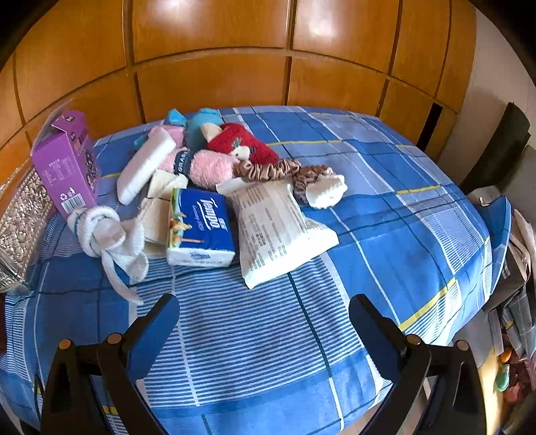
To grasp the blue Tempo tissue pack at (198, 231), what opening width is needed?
The blue Tempo tissue pack at (198, 231) is roughly 5.2 cm across.
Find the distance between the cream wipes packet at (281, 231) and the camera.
From the look of it, the cream wipes packet at (281, 231) is 16.4 cm from the camera.
